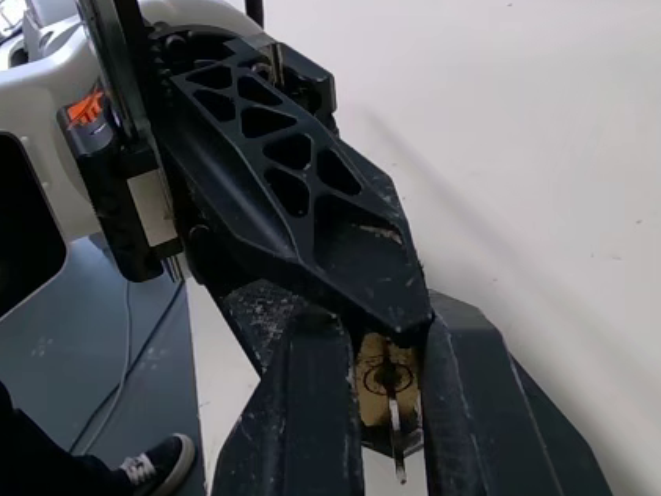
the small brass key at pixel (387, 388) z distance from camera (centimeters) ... 8.8
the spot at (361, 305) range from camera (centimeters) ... 8.3
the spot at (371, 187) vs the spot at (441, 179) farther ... spot at (441, 179)
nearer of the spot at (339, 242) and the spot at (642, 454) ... spot at (339, 242)
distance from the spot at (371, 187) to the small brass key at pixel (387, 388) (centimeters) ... 3.0
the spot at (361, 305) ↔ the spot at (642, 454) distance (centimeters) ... 12.3
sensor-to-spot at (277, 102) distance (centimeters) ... 11.3
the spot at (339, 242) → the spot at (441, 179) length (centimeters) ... 19.5
